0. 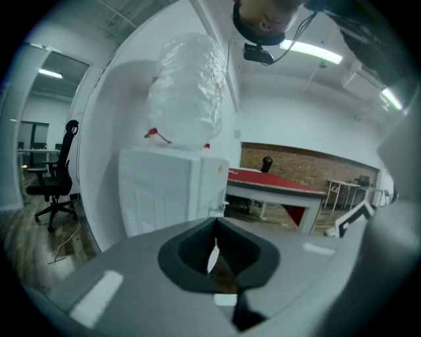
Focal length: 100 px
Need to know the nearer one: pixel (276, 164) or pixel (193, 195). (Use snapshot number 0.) Pixel (193, 195)
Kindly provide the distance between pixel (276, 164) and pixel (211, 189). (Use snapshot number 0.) Approximately 240.0 centimetres
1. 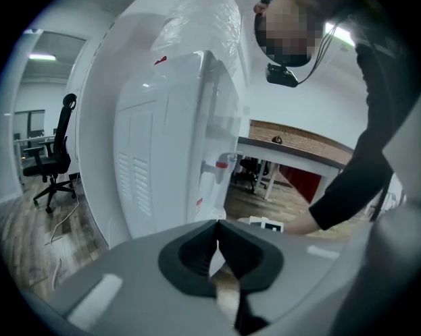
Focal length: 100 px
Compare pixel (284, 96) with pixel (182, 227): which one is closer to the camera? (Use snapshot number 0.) Pixel (182, 227)
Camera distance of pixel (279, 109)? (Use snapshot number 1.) Approximately 168.4 centimetres
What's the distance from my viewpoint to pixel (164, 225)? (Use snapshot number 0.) Approximately 16.8 centimetres
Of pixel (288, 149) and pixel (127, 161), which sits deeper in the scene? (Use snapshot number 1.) Pixel (288, 149)
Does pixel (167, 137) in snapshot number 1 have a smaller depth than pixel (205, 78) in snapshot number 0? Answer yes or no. Yes
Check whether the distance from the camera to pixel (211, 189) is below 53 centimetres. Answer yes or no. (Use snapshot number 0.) Yes
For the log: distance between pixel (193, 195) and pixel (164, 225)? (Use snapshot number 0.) Approximately 9.2 centimetres
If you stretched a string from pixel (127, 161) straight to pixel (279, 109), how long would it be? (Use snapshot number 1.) Approximately 248.0 centimetres
